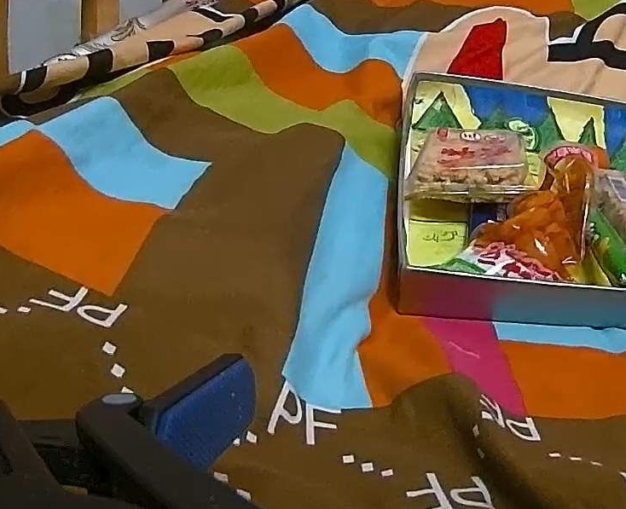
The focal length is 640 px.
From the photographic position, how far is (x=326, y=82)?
20.85 inches

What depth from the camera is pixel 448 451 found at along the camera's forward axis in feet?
0.757

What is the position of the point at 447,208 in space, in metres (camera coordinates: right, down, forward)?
(0.090, -0.031, 0.419)

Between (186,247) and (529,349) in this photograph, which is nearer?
(186,247)

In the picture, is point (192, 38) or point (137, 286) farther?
point (192, 38)

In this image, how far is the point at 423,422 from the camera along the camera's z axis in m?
0.248

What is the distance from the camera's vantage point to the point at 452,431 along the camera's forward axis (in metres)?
0.237

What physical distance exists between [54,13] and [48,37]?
56 mm

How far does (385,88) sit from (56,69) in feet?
0.882

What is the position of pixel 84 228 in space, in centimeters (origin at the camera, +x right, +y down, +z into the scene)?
(-10.1, -1.0, 26.5)

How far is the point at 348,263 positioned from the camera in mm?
331

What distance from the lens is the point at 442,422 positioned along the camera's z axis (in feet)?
0.798

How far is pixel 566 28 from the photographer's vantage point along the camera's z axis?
560 mm

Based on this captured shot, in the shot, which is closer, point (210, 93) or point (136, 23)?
point (210, 93)

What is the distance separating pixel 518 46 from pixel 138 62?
0.344 meters

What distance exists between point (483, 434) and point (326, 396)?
0.073 m

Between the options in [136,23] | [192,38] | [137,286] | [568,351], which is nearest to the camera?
[137,286]

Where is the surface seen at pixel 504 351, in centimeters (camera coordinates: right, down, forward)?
(9.7, 5.1, 31.2)

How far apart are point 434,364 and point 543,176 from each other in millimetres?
172

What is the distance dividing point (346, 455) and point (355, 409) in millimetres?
32

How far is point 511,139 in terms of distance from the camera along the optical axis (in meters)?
0.431

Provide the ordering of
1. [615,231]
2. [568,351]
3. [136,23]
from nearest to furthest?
[568,351]
[615,231]
[136,23]

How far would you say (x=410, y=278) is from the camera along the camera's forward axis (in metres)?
0.334
